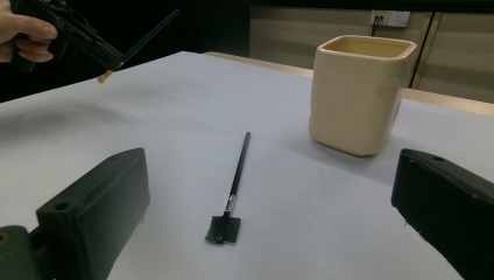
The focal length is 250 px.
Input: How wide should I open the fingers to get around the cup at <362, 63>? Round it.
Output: around 8 cm
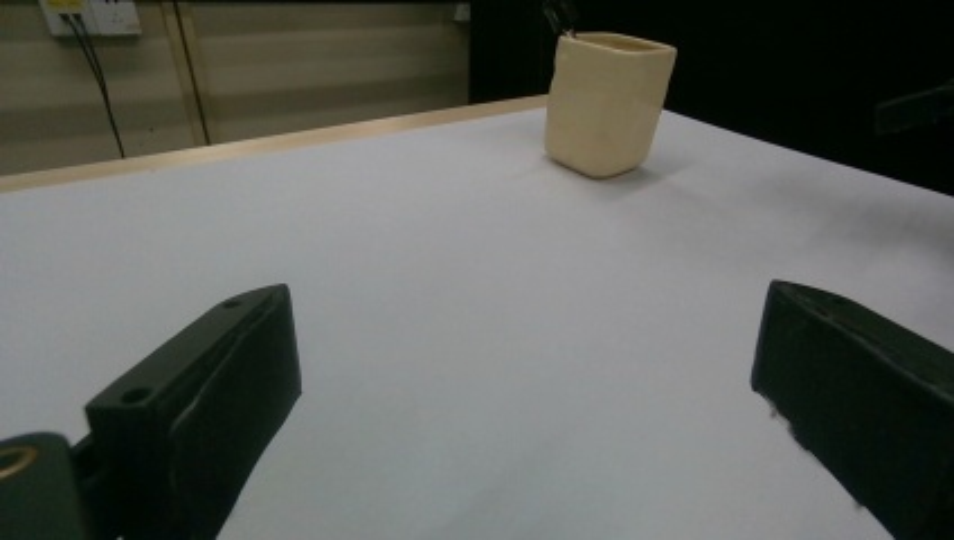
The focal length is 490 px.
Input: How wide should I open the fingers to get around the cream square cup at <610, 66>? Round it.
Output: around 10 cm
